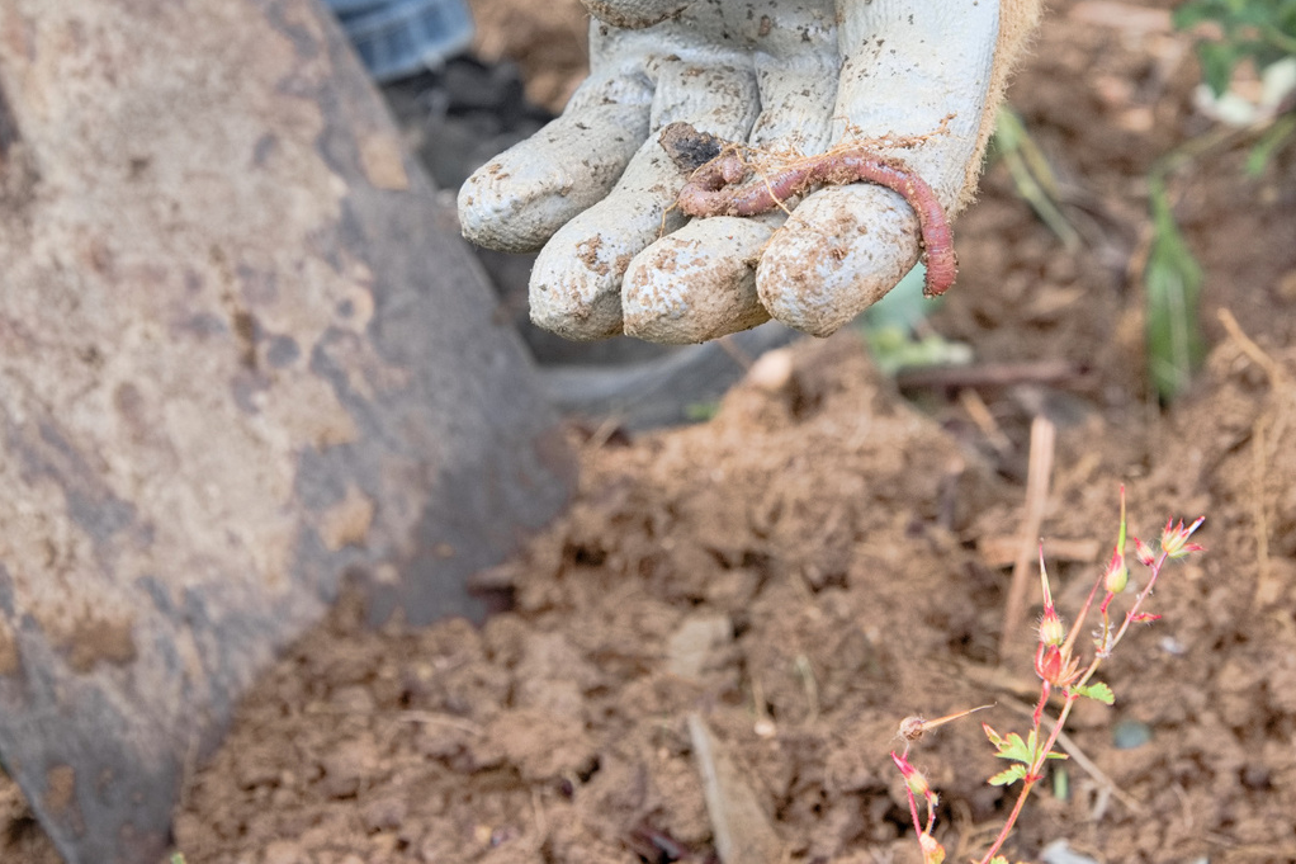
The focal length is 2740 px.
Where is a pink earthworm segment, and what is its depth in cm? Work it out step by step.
Location: (822, 173)
Edges: (693, 173), (950, 225)
Size in the image = sqrt((950 - 693)**2 + (225 - 173)**2) = 262 px
Physical size ~ 6.5 cm
Distance = focal length * physical size / size in the image = 2740 * 6.5 / 262 = 68.0 cm
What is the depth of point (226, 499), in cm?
85.1
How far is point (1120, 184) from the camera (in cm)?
106.6
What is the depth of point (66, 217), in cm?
85.6
